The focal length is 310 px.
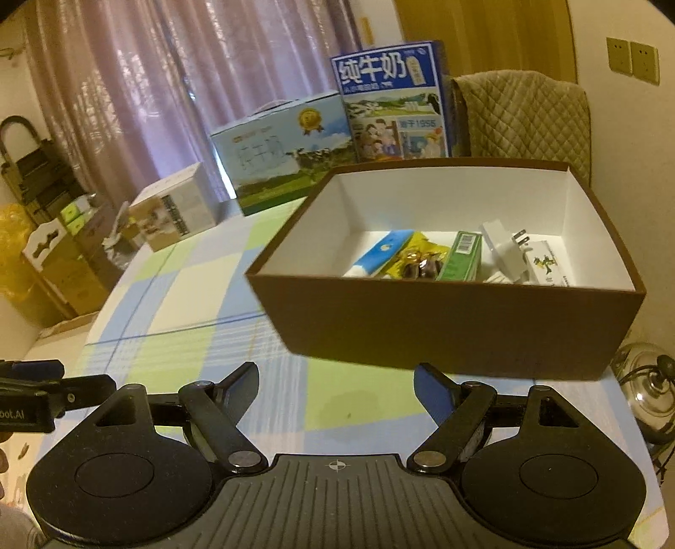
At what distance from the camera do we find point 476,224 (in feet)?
1.37

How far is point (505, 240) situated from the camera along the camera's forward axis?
30.8cm

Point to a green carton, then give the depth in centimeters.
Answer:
[462, 257], 31.4 centimeters

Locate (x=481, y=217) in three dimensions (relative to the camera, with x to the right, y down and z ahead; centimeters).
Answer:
(20.5, -10.6, 40.7)

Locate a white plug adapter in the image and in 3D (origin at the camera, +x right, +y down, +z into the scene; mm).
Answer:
(504, 249), at (182, -47, 306)

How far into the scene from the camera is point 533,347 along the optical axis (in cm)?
21.8

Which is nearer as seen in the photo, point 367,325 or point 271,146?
point 367,325

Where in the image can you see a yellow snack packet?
(416, 257)

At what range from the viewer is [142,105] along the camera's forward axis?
121.7 cm

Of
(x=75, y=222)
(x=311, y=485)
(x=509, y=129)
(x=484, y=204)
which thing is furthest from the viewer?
(x=75, y=222)

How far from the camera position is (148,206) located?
1.974ft

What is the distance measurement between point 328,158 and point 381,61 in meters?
0.23

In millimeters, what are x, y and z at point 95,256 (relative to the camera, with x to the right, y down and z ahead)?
(-997, -148, 1024)

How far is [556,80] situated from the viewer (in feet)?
1.76

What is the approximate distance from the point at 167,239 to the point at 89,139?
1.45 metres

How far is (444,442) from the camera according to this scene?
64 millimetres

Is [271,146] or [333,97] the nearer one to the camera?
[333,97]

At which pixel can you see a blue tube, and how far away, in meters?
(382, 251), 0.431 meters

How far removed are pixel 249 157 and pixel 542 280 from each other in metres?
0.56

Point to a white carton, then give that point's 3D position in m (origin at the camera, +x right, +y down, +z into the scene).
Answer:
[548,263], at (0.248, -0.034, 0.308)

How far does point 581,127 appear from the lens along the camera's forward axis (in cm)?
56.2

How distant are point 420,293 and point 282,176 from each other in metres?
0.50

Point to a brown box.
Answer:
(443, 320)
